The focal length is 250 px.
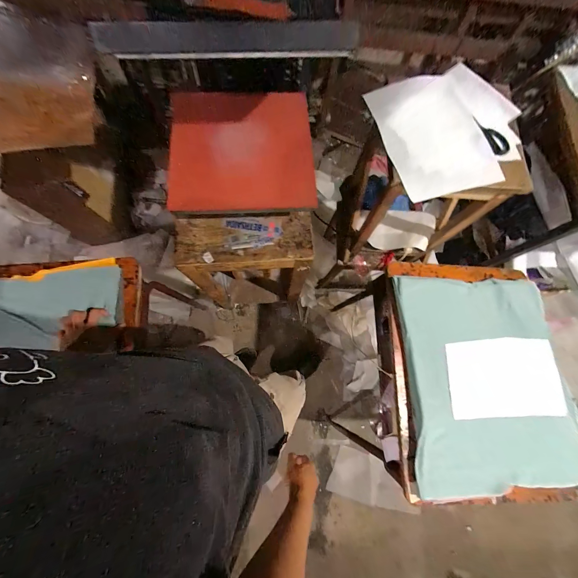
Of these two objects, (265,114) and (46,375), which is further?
(265,114)

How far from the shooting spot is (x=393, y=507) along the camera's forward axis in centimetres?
122.2

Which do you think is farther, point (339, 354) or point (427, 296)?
point (339, 354)

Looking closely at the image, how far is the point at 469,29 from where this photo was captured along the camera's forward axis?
122.1 cm

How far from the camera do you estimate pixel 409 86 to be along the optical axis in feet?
1.978

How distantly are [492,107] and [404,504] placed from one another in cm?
158.7

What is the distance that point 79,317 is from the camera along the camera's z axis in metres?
0.645

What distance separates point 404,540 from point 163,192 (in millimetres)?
2342

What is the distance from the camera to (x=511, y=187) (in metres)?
0.548

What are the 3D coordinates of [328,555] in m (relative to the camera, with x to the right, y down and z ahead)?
(0.201, 1.364, 1.292)

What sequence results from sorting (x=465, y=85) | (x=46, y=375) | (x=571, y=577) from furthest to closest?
1. (x=571, y=577)
2. (x=465, y=85)
3. (x=46, y=375)

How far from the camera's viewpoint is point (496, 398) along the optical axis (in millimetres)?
658

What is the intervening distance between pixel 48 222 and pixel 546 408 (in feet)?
7.869

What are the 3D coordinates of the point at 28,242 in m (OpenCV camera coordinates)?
(-1.589, -0.286, 1.535)

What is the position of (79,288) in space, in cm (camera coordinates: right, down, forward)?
(-62.0, -0.3, 74.5)

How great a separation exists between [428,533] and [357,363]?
917 mm

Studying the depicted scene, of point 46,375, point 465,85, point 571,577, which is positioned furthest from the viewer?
point 571,577

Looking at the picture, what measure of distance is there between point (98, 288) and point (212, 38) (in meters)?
0.699

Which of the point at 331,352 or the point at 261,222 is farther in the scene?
the point at 331,352

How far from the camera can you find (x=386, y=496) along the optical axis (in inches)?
48.52

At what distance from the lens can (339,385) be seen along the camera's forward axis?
137.8 cm

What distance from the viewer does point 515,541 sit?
133.9cm

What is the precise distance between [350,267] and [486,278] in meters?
0.452
